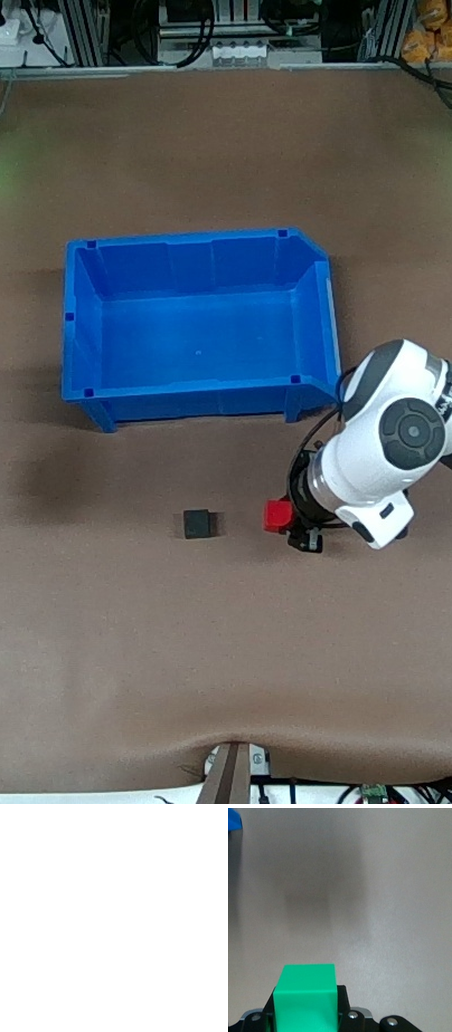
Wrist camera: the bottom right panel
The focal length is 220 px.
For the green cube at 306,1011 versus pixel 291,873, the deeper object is pixel 291,873.
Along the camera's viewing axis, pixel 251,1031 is 0.100m out.
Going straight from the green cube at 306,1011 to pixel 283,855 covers 0.195m.
